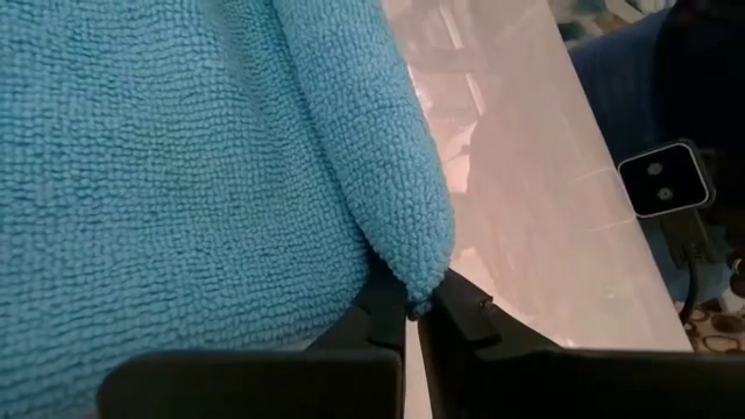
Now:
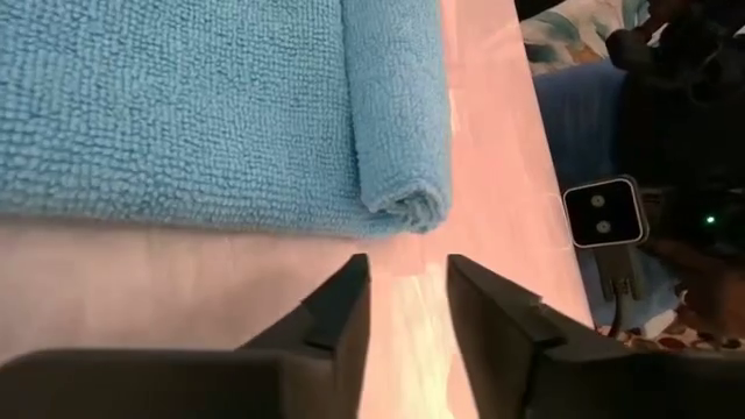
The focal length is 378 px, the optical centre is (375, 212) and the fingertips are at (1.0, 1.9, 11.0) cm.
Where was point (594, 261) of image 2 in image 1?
[659, 229]
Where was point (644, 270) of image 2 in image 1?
[709, 236]
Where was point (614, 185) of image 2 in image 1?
[670, 151]
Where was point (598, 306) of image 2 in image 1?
[670, 279]
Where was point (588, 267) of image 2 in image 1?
[654, 236]
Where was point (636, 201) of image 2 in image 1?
[697, 164]
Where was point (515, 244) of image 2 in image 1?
[573, 226]
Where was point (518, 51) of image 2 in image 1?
[551, 32]
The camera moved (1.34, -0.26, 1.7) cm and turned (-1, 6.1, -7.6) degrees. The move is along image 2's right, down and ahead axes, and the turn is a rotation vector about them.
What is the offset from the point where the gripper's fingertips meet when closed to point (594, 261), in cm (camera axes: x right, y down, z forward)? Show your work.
Match in image 1: (659, 229)
Lens distortion: small
With the camera's turn undone = (659, 229) rotated by (1, -6.1, 7.6) degrees = (596, 254)
Shift in y = 254 − 261 = -7 px, too small to triangulate
Depth by eye ≈ 27.1 cm
Right of the camera = (x − centre x) × depth ÷ focal length = (594 − 375) × 27.1 ÷ 378 = 15.7 cm
Down from the camera = (y − centre y) × depth ÷ focal length = (261 − 212) × 27.1 ÷ 378 = 3.5 cm
From the fingertips = (right, down, depth) − fingertips = (15.7, 3.5, 27.1) − (1.0, 1.9, 11.0) = (14.7, 1.6, 16.1) cm
Between the fingers? no
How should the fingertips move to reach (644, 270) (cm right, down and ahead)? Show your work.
Match in image 1: (709, 236)
Lens distortion: small
With the camera's turn undone = (709, 236) rotated by (1, -6.1, 7.6) degrees = (638, 266)
Shift in x = 638 − 644 = -6 px, too small to triangulate
Depth by eye ≈ 26.9 cm
Right of the camera ≈ 19.4 cm
Down from the camera ≈ 4.2 cm
From the fingertips = (right, down, depth) − fingertips = (19.4, 4.2, 26.9) − (1.0, 1.9, 11.0) = (18.4, 2.3, 15.9) cm
Between the fingers? no
